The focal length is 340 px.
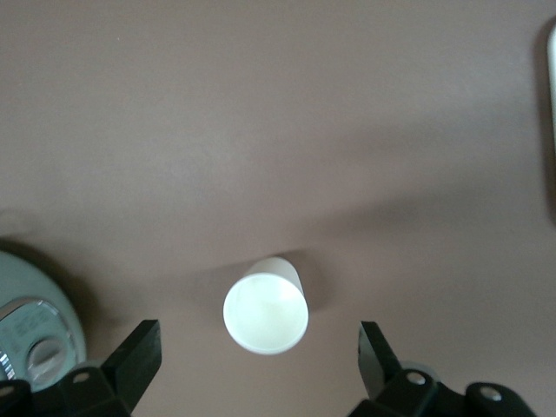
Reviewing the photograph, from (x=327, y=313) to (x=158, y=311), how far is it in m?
0.20

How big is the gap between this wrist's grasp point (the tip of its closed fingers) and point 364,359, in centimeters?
5.2

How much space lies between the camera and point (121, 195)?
378 mm

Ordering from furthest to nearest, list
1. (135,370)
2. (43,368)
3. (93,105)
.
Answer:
(93,105)
(43,368)
(135,370)

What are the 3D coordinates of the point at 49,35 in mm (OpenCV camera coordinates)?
(-243, -187, 352)

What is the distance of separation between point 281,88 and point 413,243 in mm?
217

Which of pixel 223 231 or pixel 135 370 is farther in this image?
pixel 223 231

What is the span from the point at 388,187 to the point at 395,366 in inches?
10.44

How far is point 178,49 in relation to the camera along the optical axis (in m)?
0.35

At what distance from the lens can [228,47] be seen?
0.34 meters

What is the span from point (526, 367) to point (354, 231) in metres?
0.25

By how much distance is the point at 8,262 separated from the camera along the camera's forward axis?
35.9 centimetres

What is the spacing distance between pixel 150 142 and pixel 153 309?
0.20 m

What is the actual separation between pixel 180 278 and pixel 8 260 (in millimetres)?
183

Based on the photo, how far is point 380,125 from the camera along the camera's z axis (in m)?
0.35

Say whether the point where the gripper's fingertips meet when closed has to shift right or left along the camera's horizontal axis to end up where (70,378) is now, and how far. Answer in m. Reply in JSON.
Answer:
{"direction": "left", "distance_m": 0.055}

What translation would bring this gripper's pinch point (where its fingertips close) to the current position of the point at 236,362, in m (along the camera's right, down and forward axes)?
(-0.043, 0.120, 0.241)

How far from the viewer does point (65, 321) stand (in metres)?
0.36

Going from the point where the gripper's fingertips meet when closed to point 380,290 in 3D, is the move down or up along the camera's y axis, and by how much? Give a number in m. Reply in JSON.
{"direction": "down", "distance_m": 0.026}

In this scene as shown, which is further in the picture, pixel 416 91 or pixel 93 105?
pixel 93 105

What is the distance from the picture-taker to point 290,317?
303 mm

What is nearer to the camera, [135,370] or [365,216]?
[135,370]

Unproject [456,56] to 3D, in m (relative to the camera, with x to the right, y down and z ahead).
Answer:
(0.174, -0.155, 0.330)

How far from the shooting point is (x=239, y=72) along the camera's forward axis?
0.35m

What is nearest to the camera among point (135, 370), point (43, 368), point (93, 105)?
point (135, 370)

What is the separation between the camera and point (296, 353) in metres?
0.40

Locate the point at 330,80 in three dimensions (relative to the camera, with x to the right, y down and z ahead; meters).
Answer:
(0.051, -0.134, 0.342)
